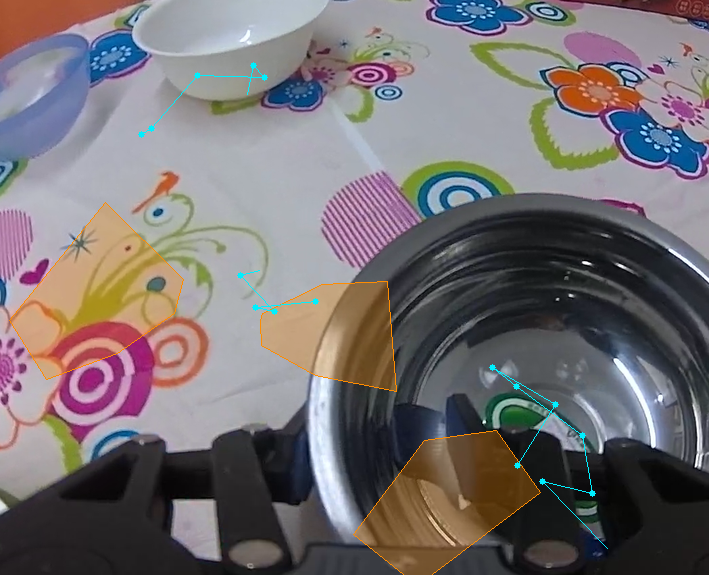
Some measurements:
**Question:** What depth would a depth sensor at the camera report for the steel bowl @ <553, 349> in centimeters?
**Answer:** 16.1 cm

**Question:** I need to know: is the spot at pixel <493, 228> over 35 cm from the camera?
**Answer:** no

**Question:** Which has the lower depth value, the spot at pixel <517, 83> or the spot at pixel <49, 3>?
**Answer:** the spot at pixel <517, 83>

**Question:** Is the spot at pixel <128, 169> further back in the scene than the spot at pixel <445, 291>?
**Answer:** yes

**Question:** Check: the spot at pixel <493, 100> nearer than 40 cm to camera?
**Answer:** yes

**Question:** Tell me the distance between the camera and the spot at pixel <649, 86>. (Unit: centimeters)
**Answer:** 29.1 cm

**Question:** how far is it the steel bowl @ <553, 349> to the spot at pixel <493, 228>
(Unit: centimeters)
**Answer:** 4.9 cm

